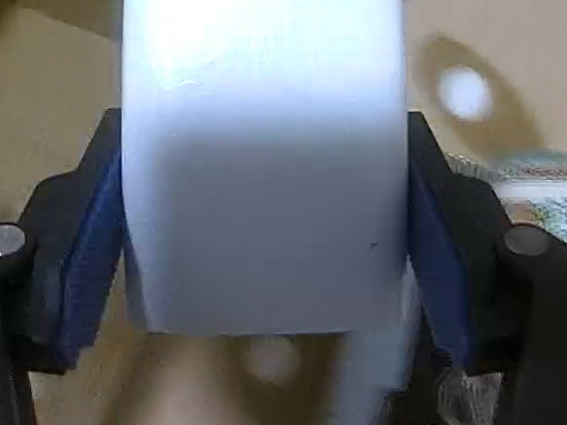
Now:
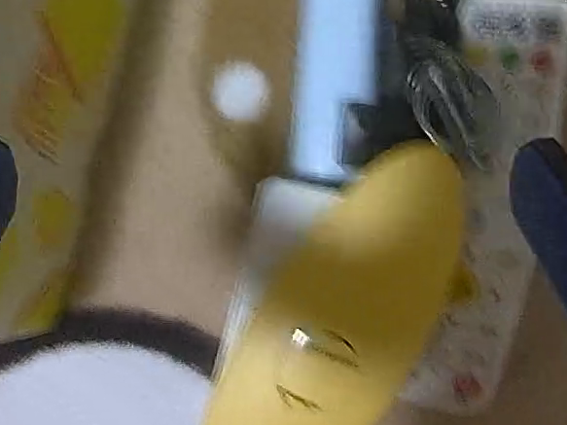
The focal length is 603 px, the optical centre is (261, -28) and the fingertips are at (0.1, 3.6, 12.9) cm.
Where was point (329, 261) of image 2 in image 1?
out of view
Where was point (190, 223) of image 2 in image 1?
out of view
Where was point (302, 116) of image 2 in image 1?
[341, 397]
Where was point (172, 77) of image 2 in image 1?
[205, 335]
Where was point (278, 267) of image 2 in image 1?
out of view
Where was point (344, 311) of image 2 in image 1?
out of view
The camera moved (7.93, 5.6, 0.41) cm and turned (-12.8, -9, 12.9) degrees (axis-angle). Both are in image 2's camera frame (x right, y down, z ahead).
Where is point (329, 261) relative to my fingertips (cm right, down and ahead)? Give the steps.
Match in image 1: out of view, so can't triangulate
Estimated depth ≈ 17.5 cm
Right of the camera ≈ 2.1 cm
Down from the camera ≈ 9.2 cm
Offset = (right, down, depth) − fingertips = (2.1, 9.2, 17.5) − (0.1, 3.6, 12.9) = (2.0, 5.6, 4.6) cm
If I closed now, would that point be between the fingertips? no
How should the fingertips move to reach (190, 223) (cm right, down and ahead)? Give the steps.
Match in image 1: out of view, so can't triangulate
Estimated depth ≈ 21.8 cm
Right of the camera ≈ -2.8 cm
Down from the camera ≈ 9.7 cm
Offset = (right, down, depth) − fingertips = (-2.8, 9.7, 21.8) − (0.1, 3.6, 12.9) = (-2.9, 6.1, 8.9) cm
If I closed now, would that point be between the fingertips? no
